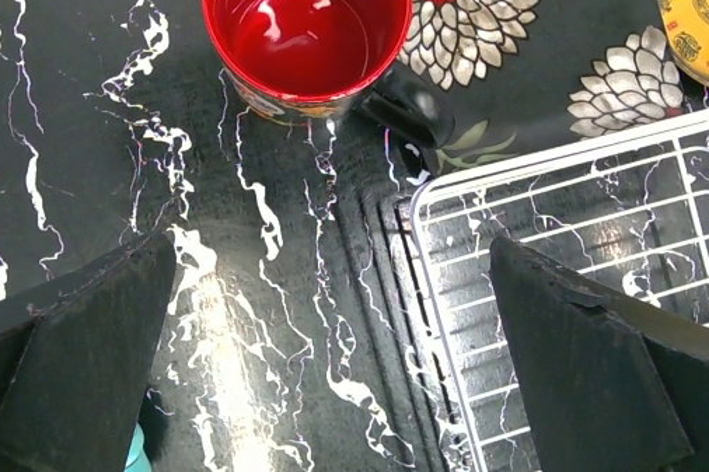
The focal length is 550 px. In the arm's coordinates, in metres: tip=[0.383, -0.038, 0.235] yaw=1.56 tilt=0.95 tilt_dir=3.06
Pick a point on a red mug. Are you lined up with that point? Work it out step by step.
Red mug: pixel (307, 7)
Spot straight below the gripper: (304, 229)
Gap right in the image ≈ -0.002 m
Gap up in the image ≈ 0.148 m
Image right, in the arm's axes = (cos(yaw), sin(yaw)) = (cos(1.56), sin(1.56)) = (0.011, 1.000)
Image up, in the arm's axes = (-sin(yaw), cos(yaw)) = (-1.000, 0.011)
Move = gap right × image right + gap up × image up = -0.002 × (0.011, 1.000) + 0.148 × (-1.000, 0.011) = (-0.148, 0.000) m
Goal = tip + move = (0.383, -0.038) + (-0.148, 0.000) = (0.235, -0.038) m
Distance to move = √((-0.148)² + 0.000²) = 0.148 m
Lined up (within 0.02 m)? 0.148 ≥ 0.02, so no
